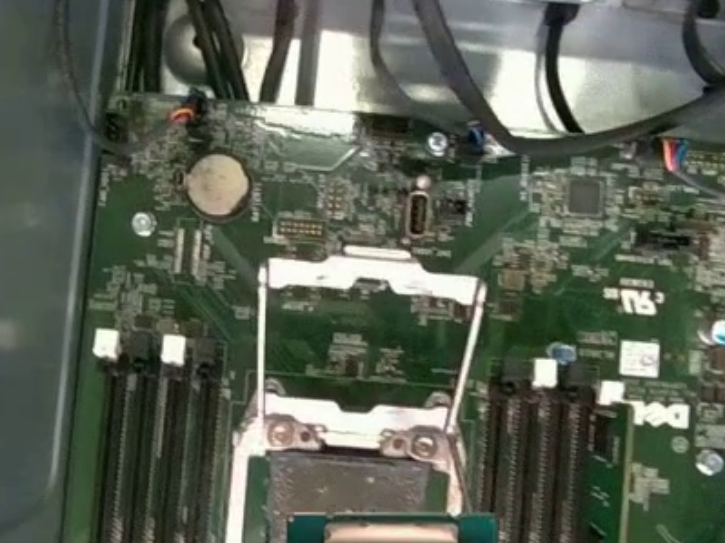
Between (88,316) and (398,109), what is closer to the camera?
(88,316)

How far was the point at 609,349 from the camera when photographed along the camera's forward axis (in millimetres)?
242

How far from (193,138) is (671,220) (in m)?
0.16

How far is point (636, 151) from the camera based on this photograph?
250 mm

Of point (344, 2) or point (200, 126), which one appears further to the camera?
point (344, 2)

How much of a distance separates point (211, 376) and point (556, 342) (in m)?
0.11

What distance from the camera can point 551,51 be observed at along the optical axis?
25.5cm

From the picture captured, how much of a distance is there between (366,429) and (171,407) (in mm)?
63

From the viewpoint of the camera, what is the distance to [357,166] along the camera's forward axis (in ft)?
0.80

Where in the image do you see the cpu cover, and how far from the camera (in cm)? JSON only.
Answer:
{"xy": [338, 275], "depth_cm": 23.7}

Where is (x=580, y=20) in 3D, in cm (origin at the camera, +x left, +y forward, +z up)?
(-7.9, 26.8, 9.1)

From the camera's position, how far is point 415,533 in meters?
0.15

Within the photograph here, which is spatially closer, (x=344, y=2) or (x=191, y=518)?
(x=191, y=518)

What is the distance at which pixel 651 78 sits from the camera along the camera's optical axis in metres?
0.27

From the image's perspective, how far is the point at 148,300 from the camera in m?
0.23

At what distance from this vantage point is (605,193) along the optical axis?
0.25 metres

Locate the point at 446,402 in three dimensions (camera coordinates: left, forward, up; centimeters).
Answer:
(-2.7, 23.6, -4.3)

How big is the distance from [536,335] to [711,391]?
6.2cm
